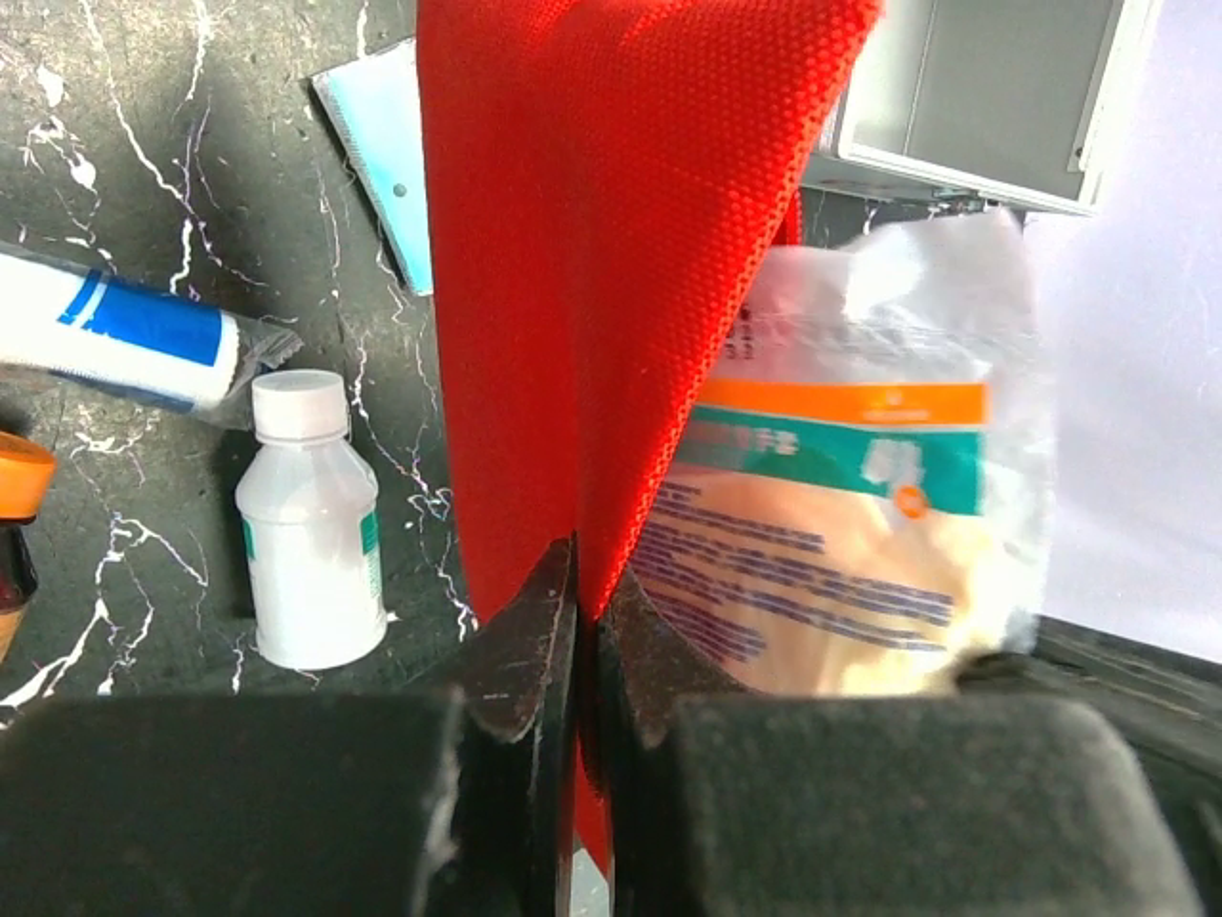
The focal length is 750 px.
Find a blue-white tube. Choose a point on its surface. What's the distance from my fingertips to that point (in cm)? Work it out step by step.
Where the fingertips would meet: pixel (588, 559), depth: about 14.9 cm
Blue-white tube: pixel (100, 329), depth: about 19.7 cm
Ahead = object depth - fingertip depth = 19.7 - 14.9 = 4.8 cm
Right of the fingertips: about -13.1 cm
Down from the fingertips: about -5.5 cm
Total distance = sqrt(ahead^2 + right^2 + down^2) = sqrt(4.8^2 + (-13.1)^2 + (-5.5)^2) = 15.0 cm
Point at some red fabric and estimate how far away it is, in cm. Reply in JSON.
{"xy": [617, 144], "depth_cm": 9.6}
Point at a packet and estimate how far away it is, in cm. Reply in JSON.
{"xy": [846, 535], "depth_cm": 12.5}
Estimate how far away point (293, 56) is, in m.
0.23
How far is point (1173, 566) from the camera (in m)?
0.66
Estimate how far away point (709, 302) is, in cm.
8.7
